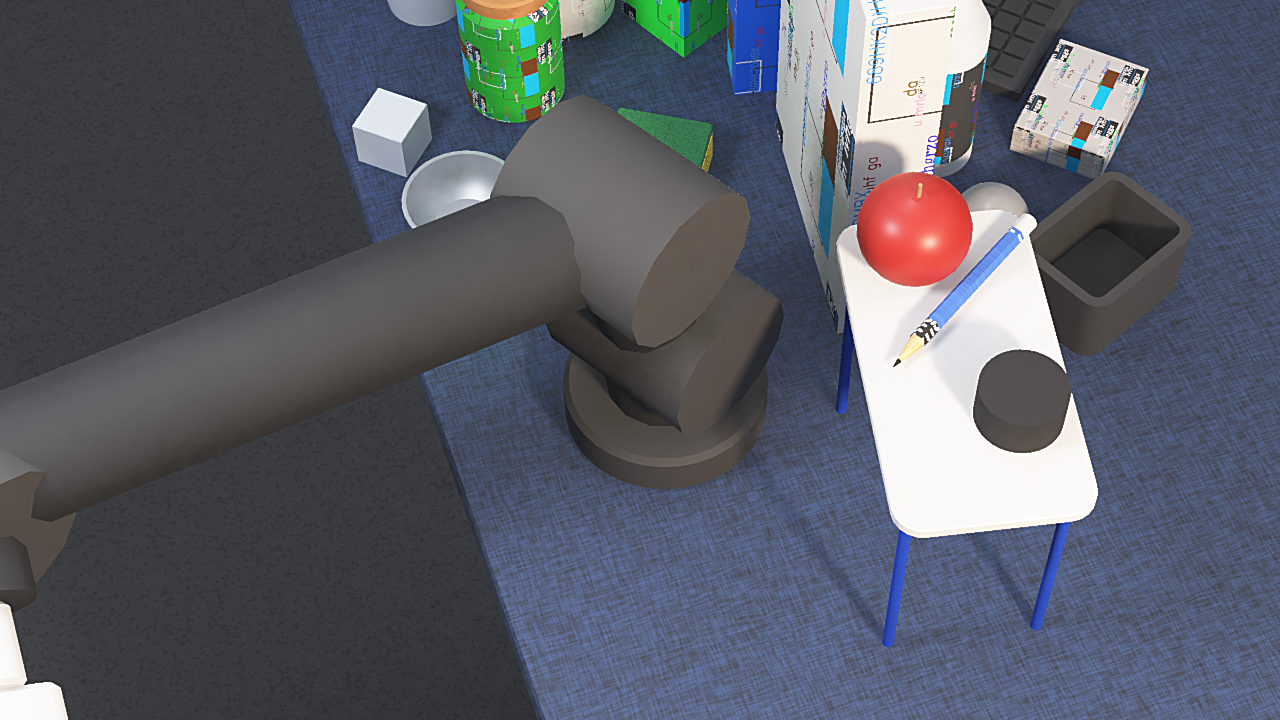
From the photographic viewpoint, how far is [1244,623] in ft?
4.52

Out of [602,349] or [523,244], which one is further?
[602,349]

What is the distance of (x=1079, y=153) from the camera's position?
1.57 m

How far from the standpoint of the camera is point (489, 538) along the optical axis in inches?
56.04

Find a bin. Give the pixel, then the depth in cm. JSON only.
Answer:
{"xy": [1107, 260], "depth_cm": 153.6}

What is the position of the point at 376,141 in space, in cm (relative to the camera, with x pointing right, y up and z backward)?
(-18.6, 15.4, -157.3)

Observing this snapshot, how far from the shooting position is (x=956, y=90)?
1508mm

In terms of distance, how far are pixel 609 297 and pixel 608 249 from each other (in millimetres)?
28

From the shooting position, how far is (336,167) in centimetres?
249.3

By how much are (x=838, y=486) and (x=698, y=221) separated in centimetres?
29.0

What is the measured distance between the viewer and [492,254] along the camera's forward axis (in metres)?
1.22

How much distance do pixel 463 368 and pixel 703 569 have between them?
0.22 m

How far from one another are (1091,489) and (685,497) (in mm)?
300

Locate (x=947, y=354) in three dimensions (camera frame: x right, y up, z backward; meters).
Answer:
(0.178, 0.003, -1.289)

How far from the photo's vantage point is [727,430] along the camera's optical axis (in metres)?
1.43

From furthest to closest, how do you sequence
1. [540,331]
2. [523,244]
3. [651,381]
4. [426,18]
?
[426,18] > [540,331] > [651,381] > [523,244]

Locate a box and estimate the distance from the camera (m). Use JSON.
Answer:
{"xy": [857, 108], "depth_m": 1.319}

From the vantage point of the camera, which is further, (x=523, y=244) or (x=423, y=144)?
(x=423, y=144)

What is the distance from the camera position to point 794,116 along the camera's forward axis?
1530 millimetres
